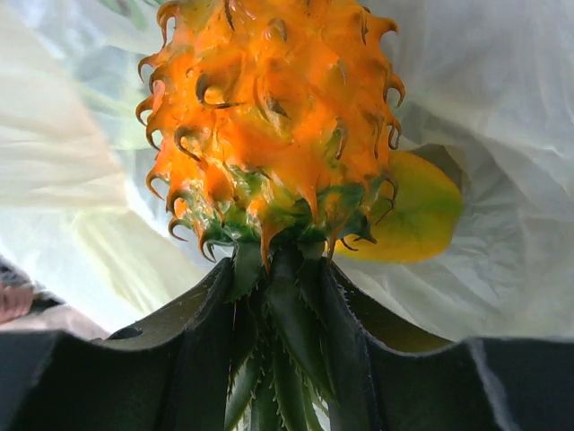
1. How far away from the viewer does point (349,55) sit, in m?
0.101 meters
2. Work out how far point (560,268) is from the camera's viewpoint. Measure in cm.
16.5 centimeters
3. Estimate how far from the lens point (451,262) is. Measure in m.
0.204 meters
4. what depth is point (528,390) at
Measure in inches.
1.2 inches
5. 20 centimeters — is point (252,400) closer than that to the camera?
Yes
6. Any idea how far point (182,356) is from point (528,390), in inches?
2.1 inches
